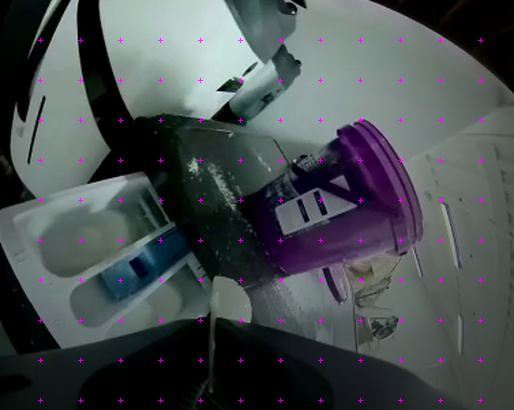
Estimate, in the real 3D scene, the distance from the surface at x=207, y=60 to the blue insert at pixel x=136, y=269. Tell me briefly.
They're about 38.1 centimeters apart.
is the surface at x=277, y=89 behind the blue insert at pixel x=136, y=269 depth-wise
yes
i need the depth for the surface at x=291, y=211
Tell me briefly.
Roughly 22.8 centimeters from the viewpoint.
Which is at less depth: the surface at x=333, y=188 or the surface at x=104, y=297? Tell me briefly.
Going with the surface at x=104, y=297.
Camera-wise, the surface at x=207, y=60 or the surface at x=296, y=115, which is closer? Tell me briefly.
It looks like the surface at x=207, y=60 is nearer.
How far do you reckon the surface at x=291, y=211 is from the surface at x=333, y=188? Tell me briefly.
About 5.1 centimeters, straight-line.
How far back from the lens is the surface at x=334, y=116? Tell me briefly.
Depth: 136.8 centimeters.
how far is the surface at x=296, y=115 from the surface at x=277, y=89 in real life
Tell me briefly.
It's about 41.3 centimeters.
